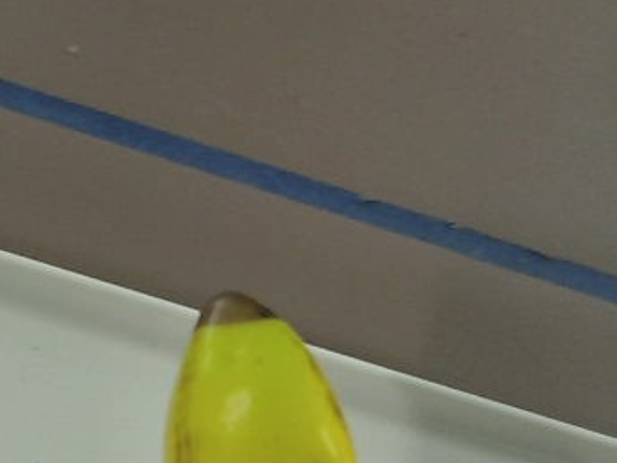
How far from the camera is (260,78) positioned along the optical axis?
29.2cm

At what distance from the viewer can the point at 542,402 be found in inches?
10.84

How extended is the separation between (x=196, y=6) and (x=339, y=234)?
97 mm

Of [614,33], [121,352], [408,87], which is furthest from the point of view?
[614,33]

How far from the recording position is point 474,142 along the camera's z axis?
0.304 m

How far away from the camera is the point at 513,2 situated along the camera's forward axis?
1.082 feet

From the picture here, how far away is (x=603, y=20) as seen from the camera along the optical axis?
1.104 ft

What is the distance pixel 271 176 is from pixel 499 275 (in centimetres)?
8.3

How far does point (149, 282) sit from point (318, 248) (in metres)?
0.057

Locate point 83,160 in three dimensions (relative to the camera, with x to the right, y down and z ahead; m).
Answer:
(-0.073, -0.023, 0.266)

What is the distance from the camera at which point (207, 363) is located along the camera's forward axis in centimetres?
14.9

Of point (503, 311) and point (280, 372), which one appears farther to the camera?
point (503, 311)

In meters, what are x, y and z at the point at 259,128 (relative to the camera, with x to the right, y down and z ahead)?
(-0.017, -0.035, 0.286)

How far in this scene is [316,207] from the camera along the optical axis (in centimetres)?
28.1

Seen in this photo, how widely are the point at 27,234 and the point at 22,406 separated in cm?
5.4

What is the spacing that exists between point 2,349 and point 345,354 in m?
0.105

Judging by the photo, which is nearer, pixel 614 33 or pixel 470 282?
pixel 470 282

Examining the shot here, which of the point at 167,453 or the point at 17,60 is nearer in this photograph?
the point at 167,453

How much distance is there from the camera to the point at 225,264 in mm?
266

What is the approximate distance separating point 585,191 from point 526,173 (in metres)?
0.022

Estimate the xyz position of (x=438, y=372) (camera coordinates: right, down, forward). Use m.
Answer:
(0.041, 0.045, 0.271)

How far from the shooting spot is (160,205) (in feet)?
0.876

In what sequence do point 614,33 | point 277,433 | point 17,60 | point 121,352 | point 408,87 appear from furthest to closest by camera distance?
1. point 614,33
2. point 408,87
3. point 17,60
4. point 121,352
5. point 277,433
